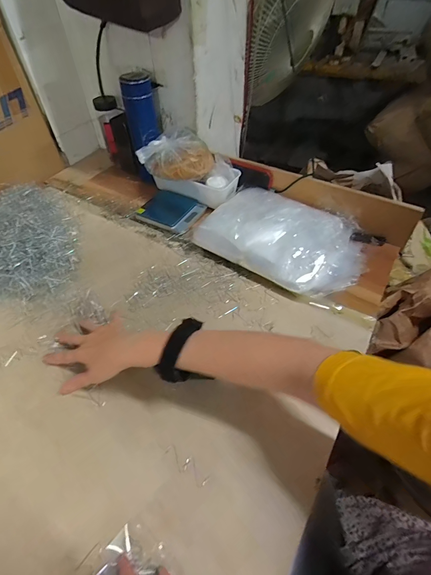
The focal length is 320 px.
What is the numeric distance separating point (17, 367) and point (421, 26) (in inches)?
88.31

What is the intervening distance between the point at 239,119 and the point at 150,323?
60.0 cm

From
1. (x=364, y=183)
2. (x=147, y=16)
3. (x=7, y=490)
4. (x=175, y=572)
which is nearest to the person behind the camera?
(x=175, y=572)

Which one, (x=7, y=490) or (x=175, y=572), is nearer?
(x=175, y=572)

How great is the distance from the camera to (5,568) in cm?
32.7

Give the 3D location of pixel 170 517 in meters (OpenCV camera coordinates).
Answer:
(-0.049, 0.252, 0.347)

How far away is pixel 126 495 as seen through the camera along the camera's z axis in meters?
0.364

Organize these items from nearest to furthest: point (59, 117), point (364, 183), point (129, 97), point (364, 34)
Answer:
point (129, 97), point (59, 117), point (364, 183), point (364, 34)

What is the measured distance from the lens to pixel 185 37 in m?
0.572

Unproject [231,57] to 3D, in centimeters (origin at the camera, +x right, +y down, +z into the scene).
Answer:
(3.5, -50.6, 69.6)

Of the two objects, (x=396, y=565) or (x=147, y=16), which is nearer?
(x=396, y=565)

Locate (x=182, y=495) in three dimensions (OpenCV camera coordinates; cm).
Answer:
(-3.8, 23.7, 36.1)

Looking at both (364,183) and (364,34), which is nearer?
(364,183)

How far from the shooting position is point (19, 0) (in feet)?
1.974

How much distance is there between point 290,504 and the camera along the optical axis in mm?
354

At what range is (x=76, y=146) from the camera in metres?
0.831

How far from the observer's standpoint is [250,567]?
0.325m

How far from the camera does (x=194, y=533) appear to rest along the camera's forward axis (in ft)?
1.108

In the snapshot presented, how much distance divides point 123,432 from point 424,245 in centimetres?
74.2

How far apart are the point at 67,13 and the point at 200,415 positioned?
0.830 m

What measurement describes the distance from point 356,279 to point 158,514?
457 mm

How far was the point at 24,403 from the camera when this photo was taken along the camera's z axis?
43.7 centimetres

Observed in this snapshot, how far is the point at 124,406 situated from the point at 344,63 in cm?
189.9
